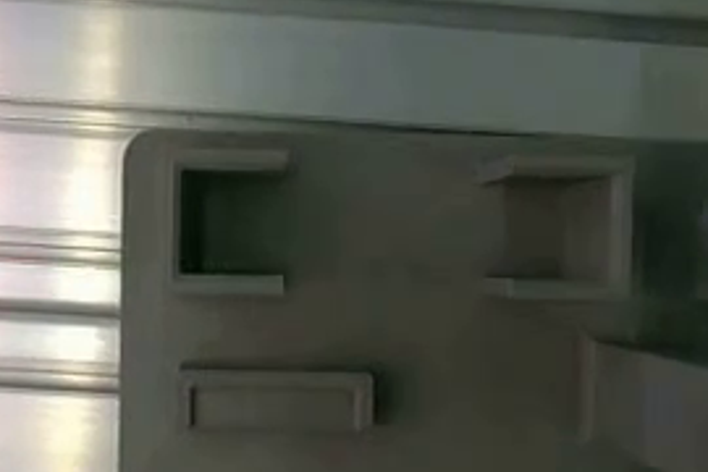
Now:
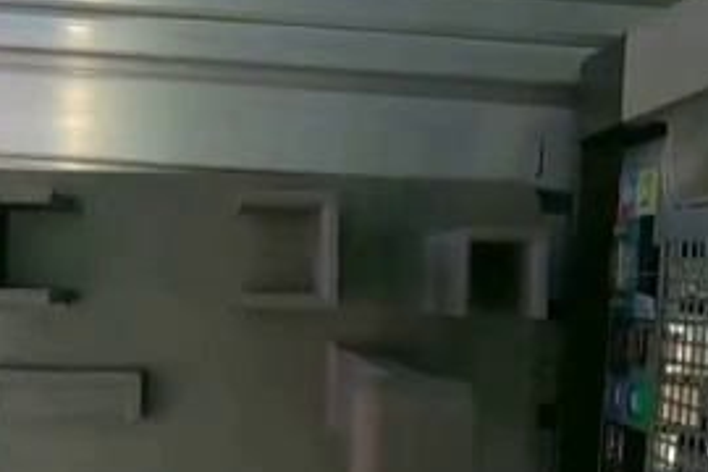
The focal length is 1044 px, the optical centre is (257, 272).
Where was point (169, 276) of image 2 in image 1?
[396, 258]
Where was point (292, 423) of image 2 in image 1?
[539, 431]
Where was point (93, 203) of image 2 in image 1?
[309, 171]
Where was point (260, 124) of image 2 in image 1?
[500, 76]
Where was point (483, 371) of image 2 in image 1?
out of view
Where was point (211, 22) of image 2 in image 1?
out of view
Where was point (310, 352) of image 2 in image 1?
[561, 348]
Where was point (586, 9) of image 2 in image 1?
out of view
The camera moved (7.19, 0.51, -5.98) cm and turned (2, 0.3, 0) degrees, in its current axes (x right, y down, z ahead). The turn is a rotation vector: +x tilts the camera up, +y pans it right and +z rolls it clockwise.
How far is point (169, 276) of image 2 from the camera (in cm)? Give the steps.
In image 1: (396, 258)
Lens distortion: small
Corrected for the turn = (396, 258) rotated by (-2, -0.3, 0) degrees = (390, 294)
Parallax in x = 390 - 169 = 221 px
Pixels from centre = 390 - 257 = 133 px
Depth = (focal length · move right - pixels from centre · move ahead) / parallax = (1044 · 7.19 - 133 · (-5.98)) / 221 = (7506.36 - (-795.34)) / 221 = 8301.7 / 221 = 37.6 cm
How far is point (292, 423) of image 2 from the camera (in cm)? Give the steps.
In image 1: (539, 431)
Lens distortion: small
Corrected for the turn = (539, 431) rotated by (-2, -0.3, 0) degrees = (535, 468)
Parallax in x = 535 - 292 = 243 px
Pixels from centre = 535 - 257 = 278 px
Depth = (focal length · move right - pixels from centre · move ahead) / parallax = (1044 · 7.19 - 278 · (-5.98)) / 243 = (7506.36 - (-1662.44)) / 243 = 9168.8 / 243 = 37.7 cm
